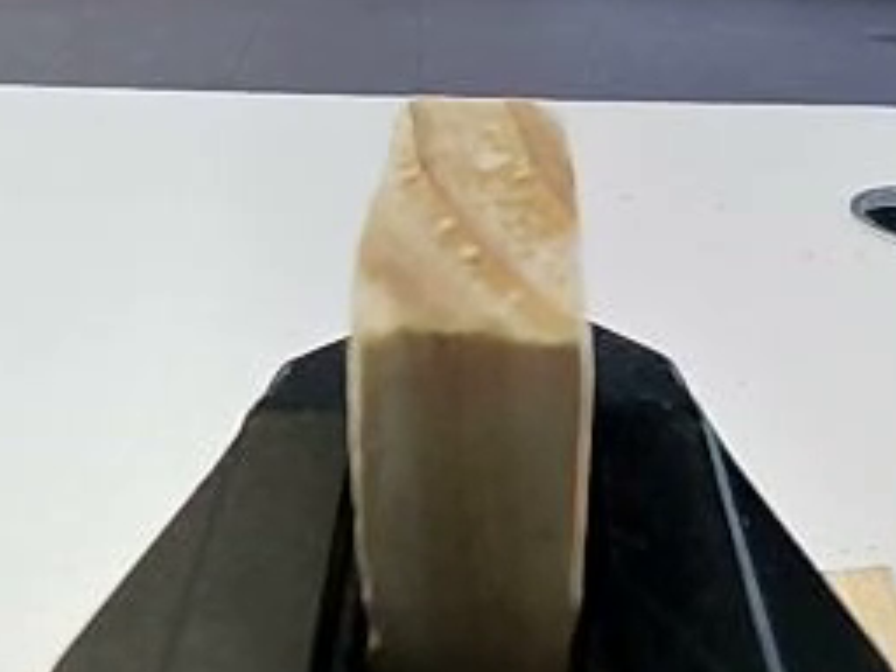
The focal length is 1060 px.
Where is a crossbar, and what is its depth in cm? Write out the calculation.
Pixel: (470, 505)
Edges: (358, 563), (582, 563)
Apparent size = 582 − 358 = 224 px
Physical size ≈ 1.3 cm
Depth = focal length × physical size / apparent size = 1060 × 1.3 / 224 = 6.2 cm
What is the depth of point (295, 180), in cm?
41.8
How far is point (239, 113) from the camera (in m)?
0.472
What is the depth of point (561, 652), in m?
0.063
